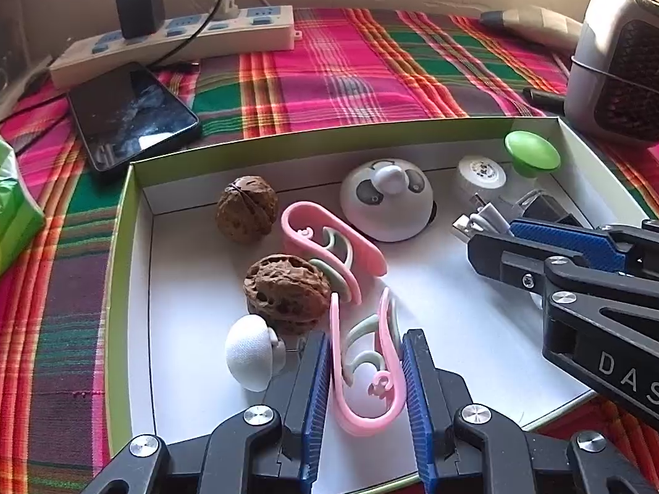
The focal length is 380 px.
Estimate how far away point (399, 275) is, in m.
0.16
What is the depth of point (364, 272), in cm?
15.6
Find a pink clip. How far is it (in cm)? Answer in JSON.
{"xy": [311, 217], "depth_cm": 15.9}
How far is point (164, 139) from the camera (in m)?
0.20
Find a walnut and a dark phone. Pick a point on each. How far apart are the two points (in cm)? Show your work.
Walnut: at (246, 213), depth ≈ 14.7 cm
Dark phone: at (126, 116), depth ≈ 21.3 cm
Offset across the image ≈ 13.8 cm
Depth offset = 21.3 - 14.7 = 6.6 cm
Total distance = √(offset across the image² + depth offset²) = √(13.8² + 6.6²) = 15.3 cm
